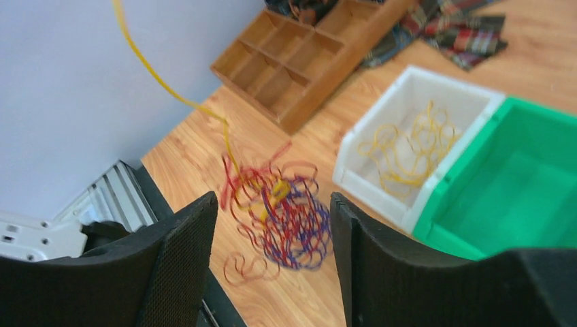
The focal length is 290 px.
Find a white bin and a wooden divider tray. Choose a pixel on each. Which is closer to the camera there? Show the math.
White bin: pixel (469, 101), depth ≈ 34.7 cm
Wooden divider tray: pixel (287, 61), depth ≈ 52.3 cm
Depths: 34.7 < 52.3
Answer: white bin
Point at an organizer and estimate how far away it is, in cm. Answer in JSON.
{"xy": [501, 207], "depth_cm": 33.3}
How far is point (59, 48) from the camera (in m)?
0.48
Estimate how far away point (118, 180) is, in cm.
61.6
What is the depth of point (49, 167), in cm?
56.5
